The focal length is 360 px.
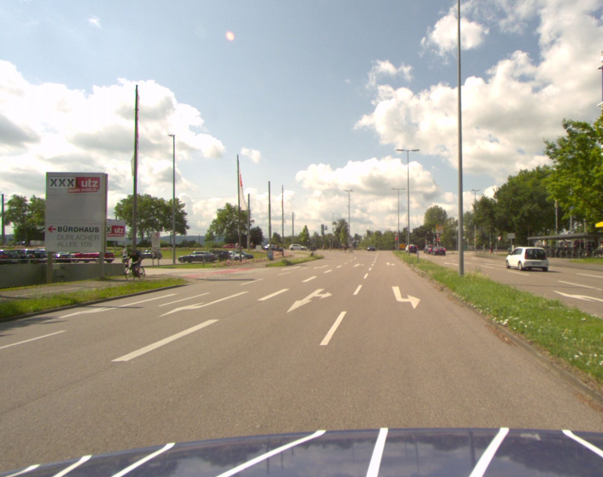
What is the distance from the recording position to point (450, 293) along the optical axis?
10.2 meters

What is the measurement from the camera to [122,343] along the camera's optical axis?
25.6ft

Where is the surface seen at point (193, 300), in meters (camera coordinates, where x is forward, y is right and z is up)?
(13.85, -3.55, -2.21)

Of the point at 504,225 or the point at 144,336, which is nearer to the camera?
the point at 144,336

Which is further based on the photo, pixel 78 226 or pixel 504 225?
pixel 504 225

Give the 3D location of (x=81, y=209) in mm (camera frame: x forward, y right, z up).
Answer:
(22049, -10976, 1466)

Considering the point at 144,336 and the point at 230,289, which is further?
the point at 230,289

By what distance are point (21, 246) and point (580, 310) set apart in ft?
335

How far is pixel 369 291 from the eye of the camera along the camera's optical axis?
13066mm

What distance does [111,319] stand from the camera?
35.2 feet

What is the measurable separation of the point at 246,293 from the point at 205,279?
8.63 m

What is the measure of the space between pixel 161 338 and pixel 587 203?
1268 inches

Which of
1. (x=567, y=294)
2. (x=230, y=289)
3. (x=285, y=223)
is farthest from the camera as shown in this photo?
(x=285, y=223)

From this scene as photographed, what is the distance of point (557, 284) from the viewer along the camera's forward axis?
40.0ft

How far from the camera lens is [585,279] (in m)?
14.2

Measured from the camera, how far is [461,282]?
36.4 feet

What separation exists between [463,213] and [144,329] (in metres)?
10.5

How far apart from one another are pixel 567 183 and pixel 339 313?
25421mm

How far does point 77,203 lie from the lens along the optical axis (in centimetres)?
2211

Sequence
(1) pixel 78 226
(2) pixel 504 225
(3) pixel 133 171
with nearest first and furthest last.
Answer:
(1) pixel 78 226 → (3) pixel 133 171 → (2) pixel 504 225

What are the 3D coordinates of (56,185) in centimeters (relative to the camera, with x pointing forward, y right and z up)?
(2239, -1221, 268)

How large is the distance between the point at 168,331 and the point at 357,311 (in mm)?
4253

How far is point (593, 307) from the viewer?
24.3ft
